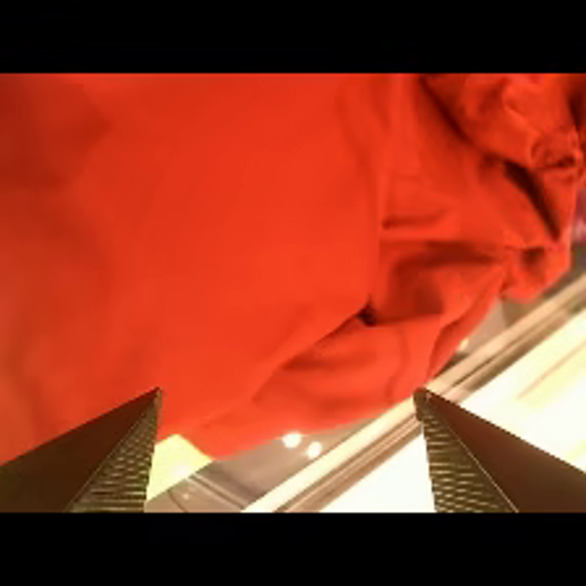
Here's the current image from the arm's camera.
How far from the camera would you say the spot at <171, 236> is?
about 289 millimetres
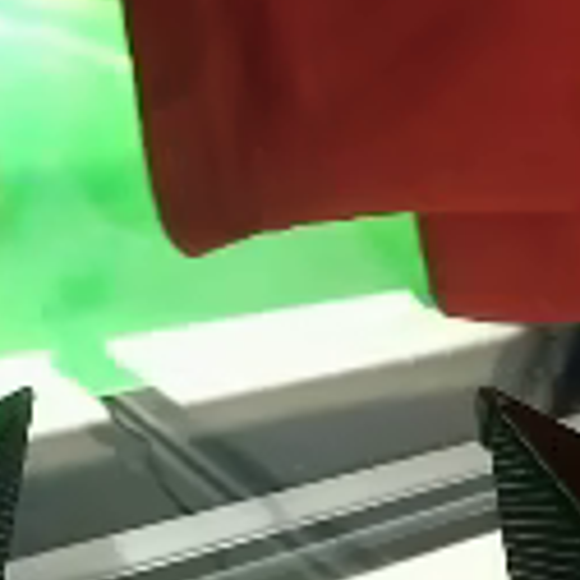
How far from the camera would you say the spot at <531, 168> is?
about 262 millimetres
